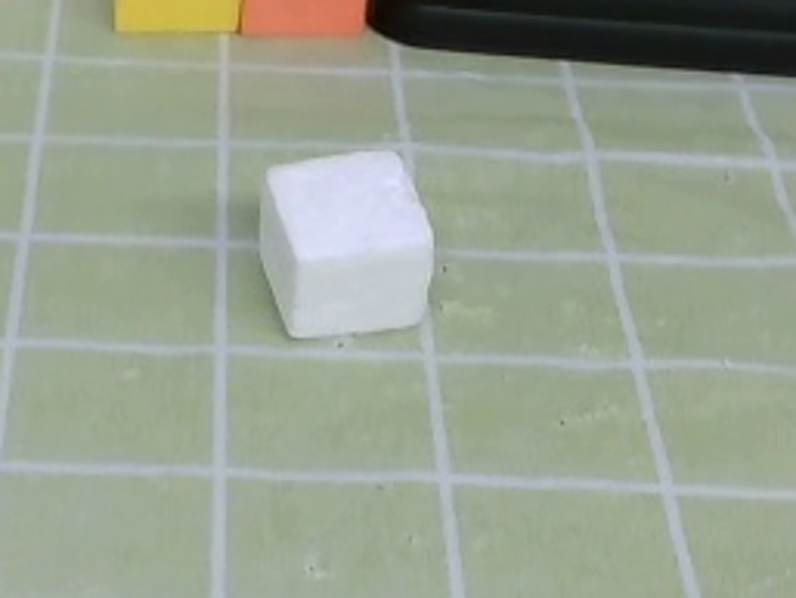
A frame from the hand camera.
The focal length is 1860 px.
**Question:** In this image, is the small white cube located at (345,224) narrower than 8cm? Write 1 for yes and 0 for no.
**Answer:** 1

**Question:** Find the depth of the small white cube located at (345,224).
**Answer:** Roughly 439mm.

